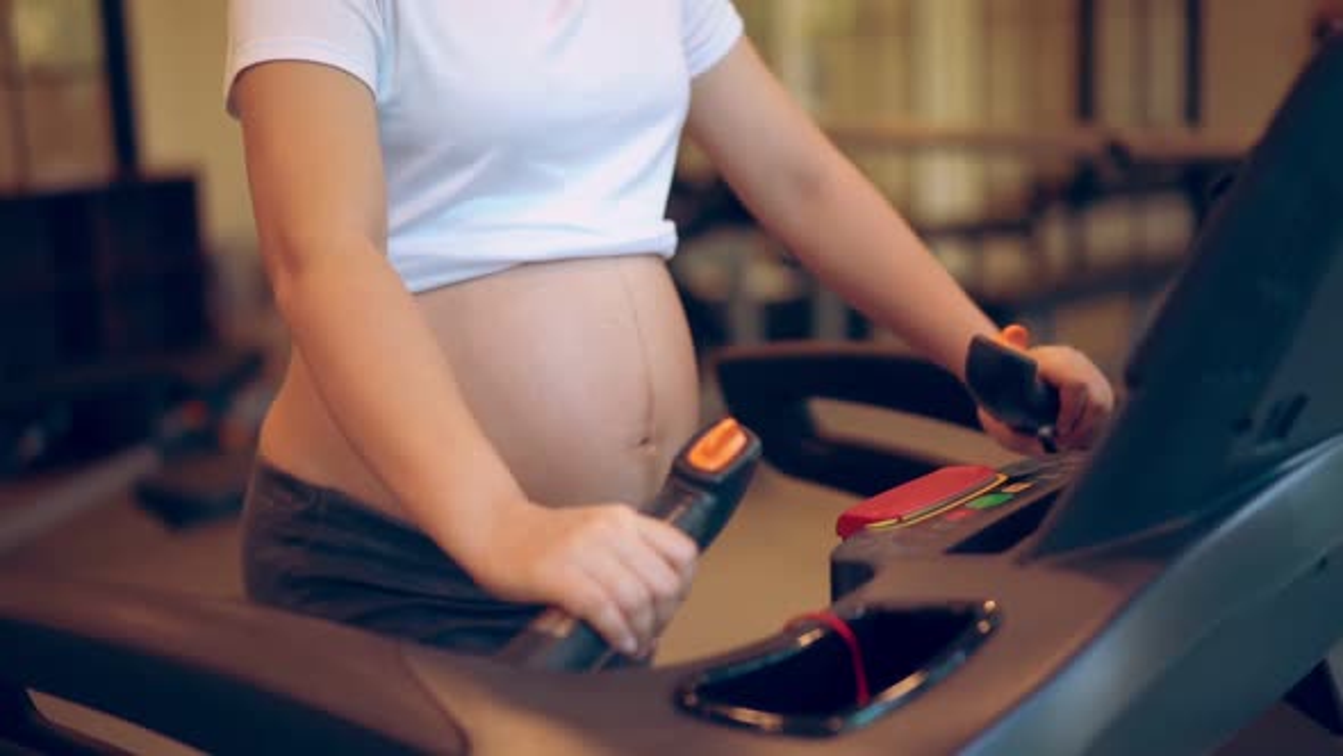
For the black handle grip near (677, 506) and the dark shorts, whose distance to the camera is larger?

The dark shorts

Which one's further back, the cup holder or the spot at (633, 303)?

The spot at (633, 303)

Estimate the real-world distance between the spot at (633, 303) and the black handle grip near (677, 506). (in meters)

0.47m

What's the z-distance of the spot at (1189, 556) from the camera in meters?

1.61m

